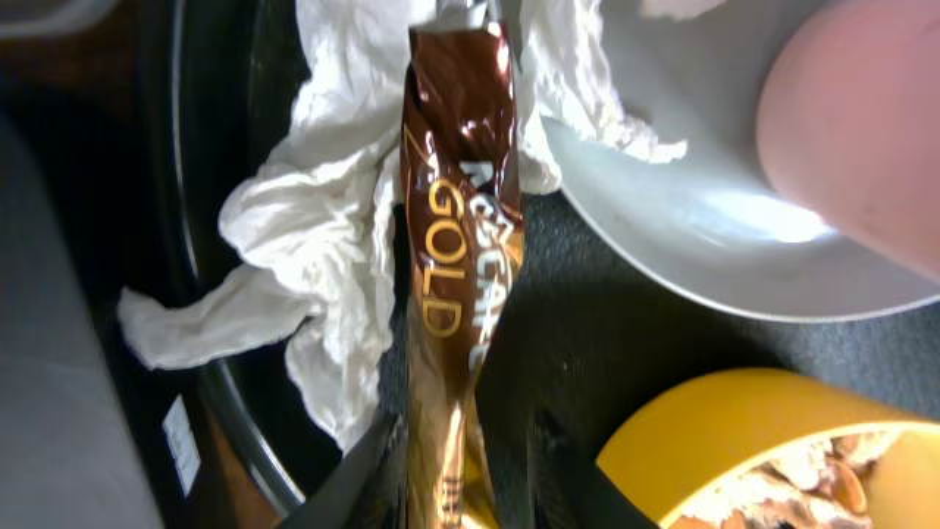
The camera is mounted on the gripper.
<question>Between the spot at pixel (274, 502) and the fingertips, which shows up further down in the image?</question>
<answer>The spot at pixel (274, 502) is further down in the image.</answer>
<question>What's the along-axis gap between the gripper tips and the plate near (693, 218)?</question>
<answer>Around 54 millimeters forward.</answer>
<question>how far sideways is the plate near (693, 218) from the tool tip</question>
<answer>63 millimeters right, roughly.</answer>
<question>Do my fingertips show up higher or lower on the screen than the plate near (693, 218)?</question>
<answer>The fingertips are lower in the photo.</answer>
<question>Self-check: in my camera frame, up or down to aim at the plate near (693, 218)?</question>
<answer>The gripper should go up.</answer>
